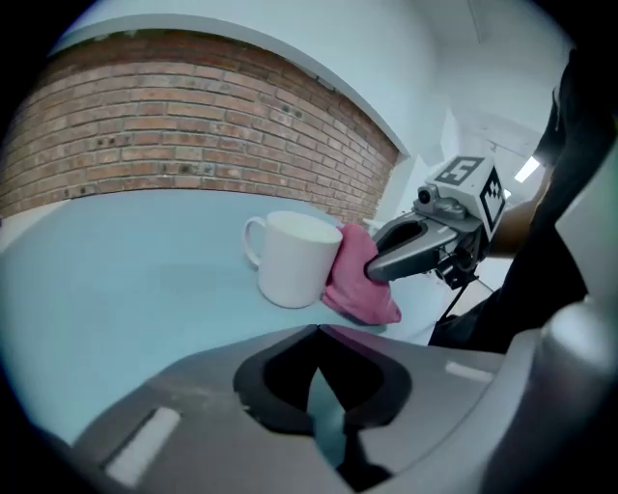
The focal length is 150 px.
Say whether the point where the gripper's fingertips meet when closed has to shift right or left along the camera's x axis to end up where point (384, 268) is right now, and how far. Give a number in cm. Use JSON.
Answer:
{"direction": "right", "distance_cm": 6.4}

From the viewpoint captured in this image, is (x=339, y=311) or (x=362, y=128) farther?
(x=362, y=128)

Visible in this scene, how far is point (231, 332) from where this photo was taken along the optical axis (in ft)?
0.373

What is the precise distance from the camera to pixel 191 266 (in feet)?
0.528

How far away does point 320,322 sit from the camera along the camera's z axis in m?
0.155

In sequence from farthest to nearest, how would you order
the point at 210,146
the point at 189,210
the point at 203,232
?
the point at 210,146 → the point at 189,210 → the point at 203,232

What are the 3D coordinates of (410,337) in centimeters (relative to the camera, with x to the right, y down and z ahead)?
(13.6, 12.0, 16.3)

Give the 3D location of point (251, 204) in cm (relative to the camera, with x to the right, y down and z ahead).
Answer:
(-21.7, -16.7, 48.0)

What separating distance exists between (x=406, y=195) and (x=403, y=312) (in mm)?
1284

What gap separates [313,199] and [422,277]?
71.4 centimetres

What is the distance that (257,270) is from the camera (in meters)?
0.199

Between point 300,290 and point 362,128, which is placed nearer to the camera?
point 300,290

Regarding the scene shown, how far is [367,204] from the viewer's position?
1.199m

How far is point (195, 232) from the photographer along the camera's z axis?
0.760ft

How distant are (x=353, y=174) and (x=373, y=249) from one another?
986 mm

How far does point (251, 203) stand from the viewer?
492 mm

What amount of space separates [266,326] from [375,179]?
1.300 meters

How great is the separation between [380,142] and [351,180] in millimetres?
425

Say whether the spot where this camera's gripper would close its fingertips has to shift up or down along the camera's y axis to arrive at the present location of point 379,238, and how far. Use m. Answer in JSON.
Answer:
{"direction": "up", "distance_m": 0.069}

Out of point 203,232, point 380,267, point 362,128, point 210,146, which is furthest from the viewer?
point 362,128

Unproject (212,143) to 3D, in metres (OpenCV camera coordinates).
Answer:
(-0.393, -0.426, 0.429)

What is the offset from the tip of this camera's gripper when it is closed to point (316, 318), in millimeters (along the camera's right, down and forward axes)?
(-4, 24, 48)

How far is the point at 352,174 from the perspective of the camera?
0.931 m

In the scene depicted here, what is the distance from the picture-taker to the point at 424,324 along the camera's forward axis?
0.191 metres

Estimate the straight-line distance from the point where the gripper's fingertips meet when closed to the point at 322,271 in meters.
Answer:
0.048

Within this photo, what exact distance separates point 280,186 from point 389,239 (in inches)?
26.57

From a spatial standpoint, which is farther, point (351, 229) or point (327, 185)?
point (327, 185)
